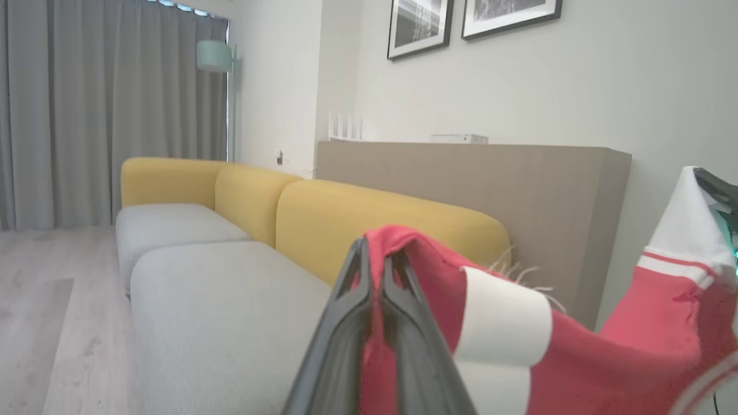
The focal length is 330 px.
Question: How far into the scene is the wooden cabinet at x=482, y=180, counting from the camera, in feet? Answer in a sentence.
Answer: Looking through the camera, the wooden cabinet at x=482, y=180 is about 3.6 feet away.

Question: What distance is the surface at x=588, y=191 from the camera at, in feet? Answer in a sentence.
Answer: The surface at x=588, y=191 has a depth from the camera of 2.8 feet.

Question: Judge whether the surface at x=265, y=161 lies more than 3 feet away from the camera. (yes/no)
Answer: yes

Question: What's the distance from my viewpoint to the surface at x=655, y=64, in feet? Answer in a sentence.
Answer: Measured from the camera, the surface at x=655, y=64 is 2.9 feet away.

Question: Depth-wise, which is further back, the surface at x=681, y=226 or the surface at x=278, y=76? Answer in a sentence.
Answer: Comparing the surface at x=681, y=226 with the surface at x=278, y=76, the object at greater depth is the surface at x=278, y=76.

